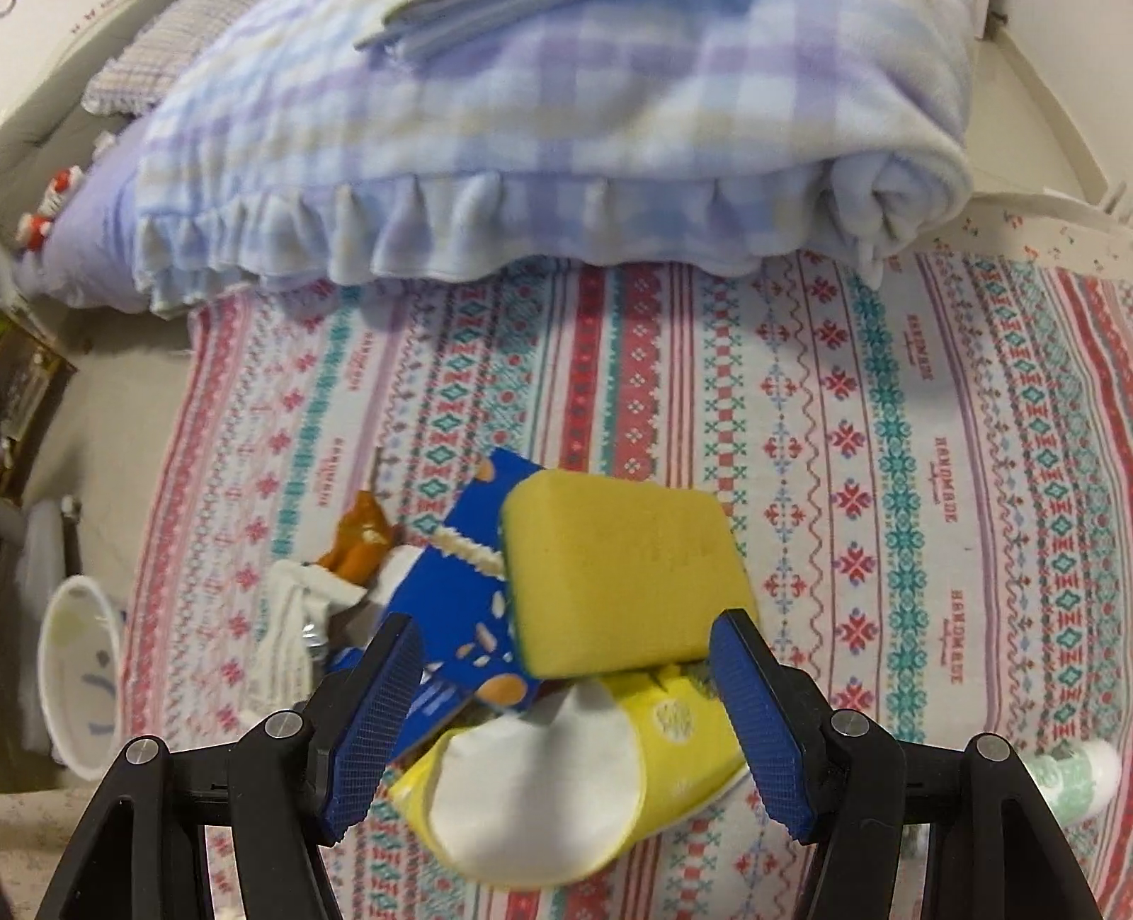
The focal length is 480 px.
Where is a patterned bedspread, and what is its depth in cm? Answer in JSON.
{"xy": [918, 455], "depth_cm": 16.9}
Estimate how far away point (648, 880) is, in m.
0.137
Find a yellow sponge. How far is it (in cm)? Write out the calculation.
Position in the image: (623, 573)
Edge pixels: (617, 479), (640, 667)
Size in the image = √((640 − 617)² + (667 − 479)²) = 189 px
Physical size ≈ 5.8 cm
Distance from the camera = focal length × physical size / size in the image = 480 × 5.8 / 189 = 14.7 cm
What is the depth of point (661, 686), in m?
0.138
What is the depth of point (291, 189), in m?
0.201
